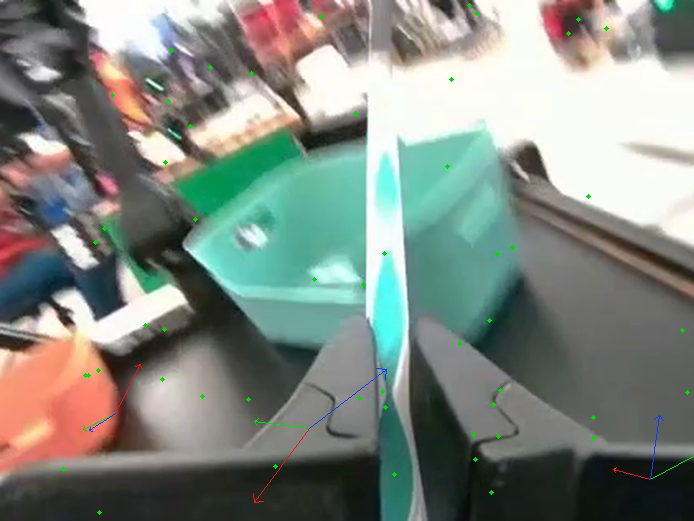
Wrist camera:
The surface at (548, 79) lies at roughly 347.3 cm from the camera.
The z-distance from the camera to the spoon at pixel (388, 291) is 10.6 cm.
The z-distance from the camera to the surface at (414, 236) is 34.1 cm.
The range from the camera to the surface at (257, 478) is 3.4 cm.
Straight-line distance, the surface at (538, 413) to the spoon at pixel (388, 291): 4.5 cm.
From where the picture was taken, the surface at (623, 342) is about 34.1 cm away.
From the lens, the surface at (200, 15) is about 313.3 cm away.
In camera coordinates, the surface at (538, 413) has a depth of 6.6 cm.
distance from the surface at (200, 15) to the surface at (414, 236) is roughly 327.4 cm
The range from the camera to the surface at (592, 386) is 32.1 cm.
